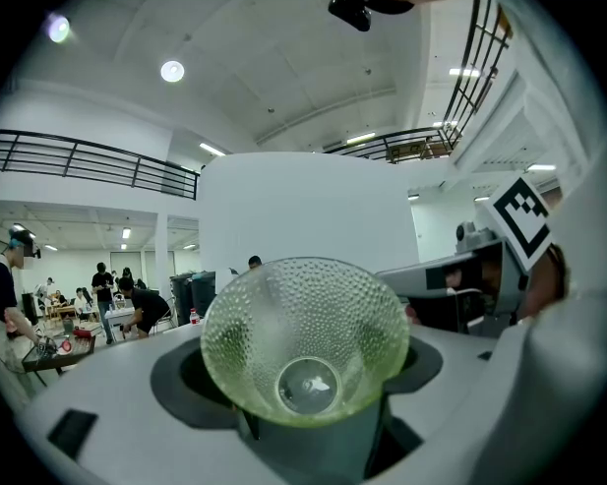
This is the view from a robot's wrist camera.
Input: i need the depth for pixel (x=228, y=185)
[centimetres] Return JSON.
Output: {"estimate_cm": 260}
Input: Which has the lower depth value, pixel (x=186, y=252) or pixel (x=180, y=294)? Return JSON.
Output: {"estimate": "pixel (x=180, y=294)"}
Input: Compute the depth of pixel (x=308, y=111) in camera coordinates. [centimetres] Return JSON.
Output: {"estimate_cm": 433}
Input: Is pixel (x=348, y=129) at a shallower depth than pixel (x=391, y=250)? Return JSON.
Output: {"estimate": false}
Input: If you measured straight from pixel (x=166, y=206) to pixel (x=348, y=129) with a ruler, what would you get in centimetres? Return JSON.
Output: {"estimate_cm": 670}
Input: At what distance from the camera does pixel (x=166, y=206) appear in centimetres? Return JSON.
Output: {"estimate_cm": 241}
